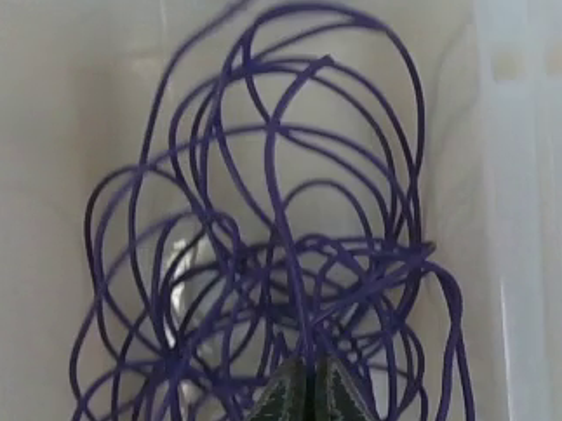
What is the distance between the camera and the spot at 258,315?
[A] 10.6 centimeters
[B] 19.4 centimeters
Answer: [B]
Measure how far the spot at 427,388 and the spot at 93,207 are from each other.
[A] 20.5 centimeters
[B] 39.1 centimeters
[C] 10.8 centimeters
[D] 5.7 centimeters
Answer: [C]
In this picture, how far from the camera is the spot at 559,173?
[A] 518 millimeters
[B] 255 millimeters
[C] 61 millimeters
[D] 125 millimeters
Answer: [D]
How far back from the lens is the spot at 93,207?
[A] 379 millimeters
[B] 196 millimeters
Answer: [B]
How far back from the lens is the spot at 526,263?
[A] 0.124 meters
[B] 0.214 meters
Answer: [A]
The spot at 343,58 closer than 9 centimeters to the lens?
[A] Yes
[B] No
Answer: [B]
